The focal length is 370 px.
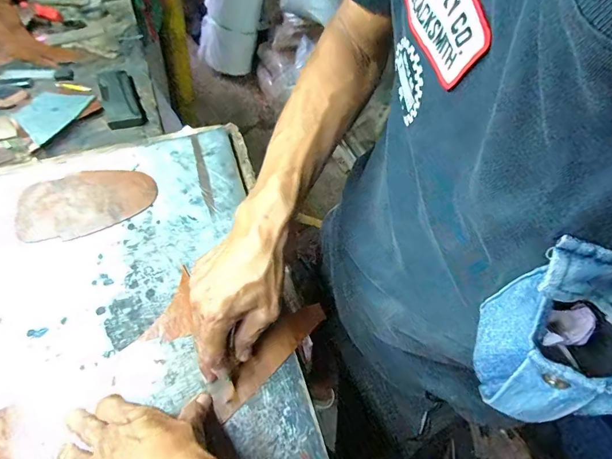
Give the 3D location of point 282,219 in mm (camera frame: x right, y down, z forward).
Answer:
(-21, -9, 323)

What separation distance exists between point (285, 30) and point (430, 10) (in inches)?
71.89

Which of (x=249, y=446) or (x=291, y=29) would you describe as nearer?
(x=249, y=446)

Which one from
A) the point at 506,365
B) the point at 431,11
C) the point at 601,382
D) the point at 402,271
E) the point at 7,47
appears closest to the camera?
the point at 601,382

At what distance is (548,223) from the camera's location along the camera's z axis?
0.521 ft

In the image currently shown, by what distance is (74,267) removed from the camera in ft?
1.378

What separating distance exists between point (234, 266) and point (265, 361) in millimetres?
118

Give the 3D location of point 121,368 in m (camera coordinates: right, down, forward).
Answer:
(-0.181, 0.137, 0.364)

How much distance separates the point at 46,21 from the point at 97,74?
0.808 feet

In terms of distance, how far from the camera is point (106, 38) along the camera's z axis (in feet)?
2.507

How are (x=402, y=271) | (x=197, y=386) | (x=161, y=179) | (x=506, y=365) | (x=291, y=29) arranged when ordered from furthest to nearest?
1. (x=291, y=29)
2. (x=161, y=179)
3. (x=197, y=386)
4. (x=402, y=271)
5. (x=506, y=365)

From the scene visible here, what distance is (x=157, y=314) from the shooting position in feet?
1.309

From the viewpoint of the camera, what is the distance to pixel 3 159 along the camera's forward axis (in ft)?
1.733

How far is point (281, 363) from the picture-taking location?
37.2cm

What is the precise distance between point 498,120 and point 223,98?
88.97 inches

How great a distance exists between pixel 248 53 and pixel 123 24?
1.476 meters

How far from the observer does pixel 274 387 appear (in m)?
0.364

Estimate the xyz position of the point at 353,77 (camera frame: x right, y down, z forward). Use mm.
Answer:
(45, -147, 356)

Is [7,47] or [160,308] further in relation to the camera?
[7,47]

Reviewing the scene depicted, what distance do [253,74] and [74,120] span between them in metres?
1.863

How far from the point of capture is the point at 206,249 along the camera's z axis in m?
0.444

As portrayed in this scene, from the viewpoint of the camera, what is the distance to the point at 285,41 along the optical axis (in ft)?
5.984

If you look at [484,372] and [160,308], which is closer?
[484,372]
